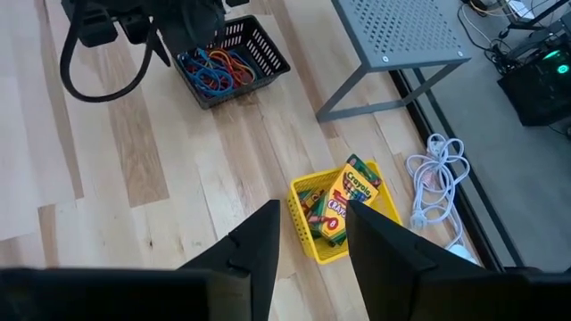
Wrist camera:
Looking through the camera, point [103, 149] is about 0.362 meters away.
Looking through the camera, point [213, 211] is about 0.386 meters away.
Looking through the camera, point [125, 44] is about 0.423 meters away.
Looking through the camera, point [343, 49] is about 0.597 meters away.
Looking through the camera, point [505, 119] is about 2.332 meters away.
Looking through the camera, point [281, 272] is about 0.391 meters away.
